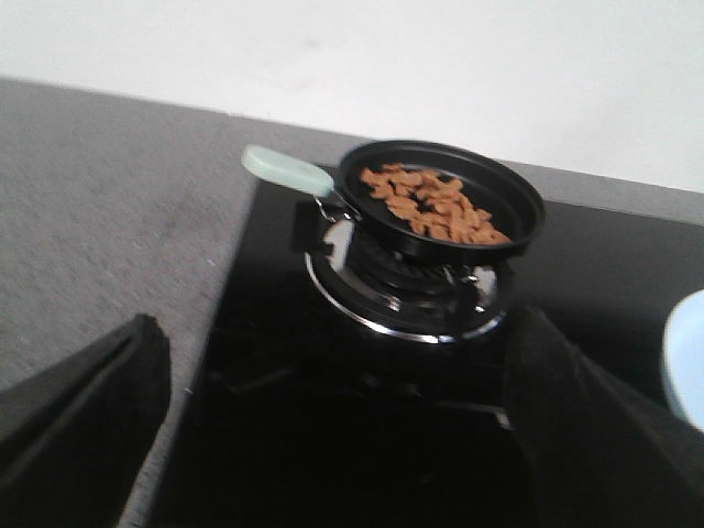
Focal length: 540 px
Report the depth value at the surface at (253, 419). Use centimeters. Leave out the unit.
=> 32.2
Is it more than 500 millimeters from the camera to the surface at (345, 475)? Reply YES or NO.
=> NO
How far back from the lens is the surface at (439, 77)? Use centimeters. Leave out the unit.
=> 64.2
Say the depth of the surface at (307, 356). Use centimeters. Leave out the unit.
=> 36.8
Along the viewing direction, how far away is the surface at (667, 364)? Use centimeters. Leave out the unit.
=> 31.8
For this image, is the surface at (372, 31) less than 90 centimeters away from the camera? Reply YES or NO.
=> YES
